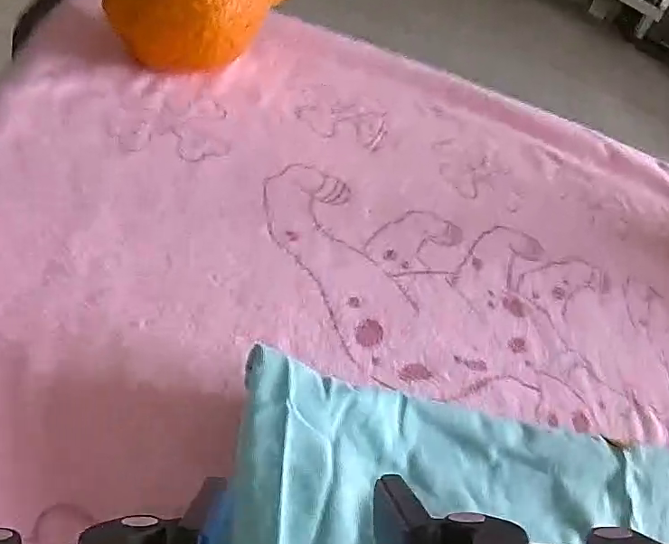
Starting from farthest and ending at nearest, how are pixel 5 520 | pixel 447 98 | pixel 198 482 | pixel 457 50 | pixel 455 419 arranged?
pixel 457 50 → pixel 447 98 → pixel 455 419 → pixel 198 482 → pixel 5 520

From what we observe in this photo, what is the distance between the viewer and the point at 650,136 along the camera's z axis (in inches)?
65.83

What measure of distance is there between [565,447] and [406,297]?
0.342ft

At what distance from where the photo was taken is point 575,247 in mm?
413

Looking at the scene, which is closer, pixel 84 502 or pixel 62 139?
pixel 84 502

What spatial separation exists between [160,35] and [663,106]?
1943mm

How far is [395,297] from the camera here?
0.322m

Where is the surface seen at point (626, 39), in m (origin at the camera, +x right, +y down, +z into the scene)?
(1.057, -0.860, 2.178)

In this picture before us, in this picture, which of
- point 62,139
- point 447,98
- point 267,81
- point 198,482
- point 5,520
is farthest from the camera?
point 447,98

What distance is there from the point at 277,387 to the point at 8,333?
0.347 ft

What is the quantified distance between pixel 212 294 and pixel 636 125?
1710 mm

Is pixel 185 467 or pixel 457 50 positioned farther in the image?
pixel 457 50

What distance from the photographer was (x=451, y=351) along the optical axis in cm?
31.1

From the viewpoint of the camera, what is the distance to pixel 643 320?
1.268ft

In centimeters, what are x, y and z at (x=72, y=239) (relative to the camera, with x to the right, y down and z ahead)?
(-11.3, -1.6, 27.7)

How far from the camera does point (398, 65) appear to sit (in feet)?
1.565

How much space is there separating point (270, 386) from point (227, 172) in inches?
5.72

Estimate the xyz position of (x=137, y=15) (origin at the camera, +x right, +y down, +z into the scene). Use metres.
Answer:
(-0.106, -0.143, 0.341)

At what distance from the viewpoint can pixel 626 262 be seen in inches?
16.70

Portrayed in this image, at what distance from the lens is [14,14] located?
1.070 meters

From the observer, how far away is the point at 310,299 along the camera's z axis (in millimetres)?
302

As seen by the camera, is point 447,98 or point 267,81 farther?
point 447,98

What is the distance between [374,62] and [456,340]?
0.792 feet
